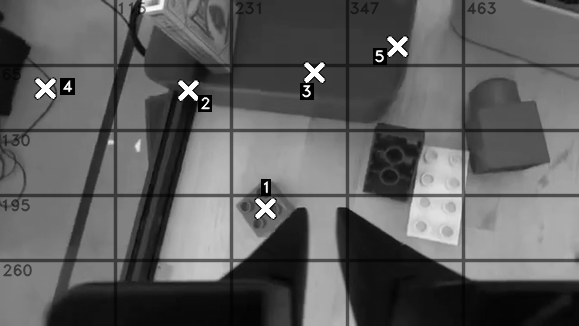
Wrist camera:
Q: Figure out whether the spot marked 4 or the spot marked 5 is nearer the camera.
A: The spot marked 5
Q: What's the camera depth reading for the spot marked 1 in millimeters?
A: 221 millimeters
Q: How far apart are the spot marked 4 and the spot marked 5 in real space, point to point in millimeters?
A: 2047 millimeters
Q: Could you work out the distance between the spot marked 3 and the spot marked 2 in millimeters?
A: 104 millimeters
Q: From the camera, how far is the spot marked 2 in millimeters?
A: 225 millimeters
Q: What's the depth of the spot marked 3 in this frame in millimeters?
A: 248 millimeters
